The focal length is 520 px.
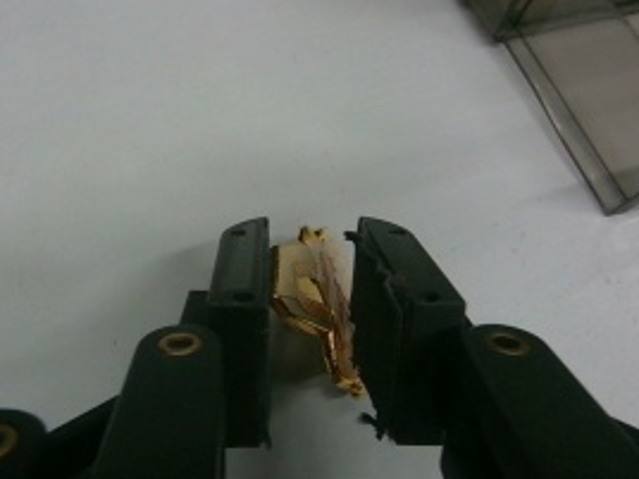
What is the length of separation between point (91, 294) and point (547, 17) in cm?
14.2

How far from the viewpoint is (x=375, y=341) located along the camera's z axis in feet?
0.279

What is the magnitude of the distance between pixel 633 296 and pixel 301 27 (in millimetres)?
118

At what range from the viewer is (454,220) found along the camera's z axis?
138 mm

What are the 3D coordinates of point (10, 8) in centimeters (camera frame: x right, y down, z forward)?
(-9.6, -7.2, 15.2)

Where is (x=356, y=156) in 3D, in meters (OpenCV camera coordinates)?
(0.010, -0.023, 0.143)

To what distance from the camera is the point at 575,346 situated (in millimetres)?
128

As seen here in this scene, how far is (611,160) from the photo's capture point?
0.142 metres

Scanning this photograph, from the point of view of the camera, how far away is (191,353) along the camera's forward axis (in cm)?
6.6

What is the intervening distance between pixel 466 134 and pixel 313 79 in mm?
46

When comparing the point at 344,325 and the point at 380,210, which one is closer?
the point at 344,325

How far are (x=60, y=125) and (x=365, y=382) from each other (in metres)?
0.107

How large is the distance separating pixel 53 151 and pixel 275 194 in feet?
0.199

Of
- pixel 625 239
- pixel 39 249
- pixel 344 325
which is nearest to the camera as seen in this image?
pixel 344 325

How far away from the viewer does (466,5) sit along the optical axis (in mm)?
173

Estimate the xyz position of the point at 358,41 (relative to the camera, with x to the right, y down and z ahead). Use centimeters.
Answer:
(1.2, -6.1, 16.2)

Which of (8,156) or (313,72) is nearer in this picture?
(8,156)

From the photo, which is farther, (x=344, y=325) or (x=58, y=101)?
(x=58, y=101)

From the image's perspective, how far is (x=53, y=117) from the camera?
13.7 centimetres

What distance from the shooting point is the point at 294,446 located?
0.109 m

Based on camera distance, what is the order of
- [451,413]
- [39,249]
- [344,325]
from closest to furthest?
1. [451,413]
2. [344,325]
3. [39,249]

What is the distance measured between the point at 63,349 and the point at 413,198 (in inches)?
3.69

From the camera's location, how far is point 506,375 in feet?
0.217
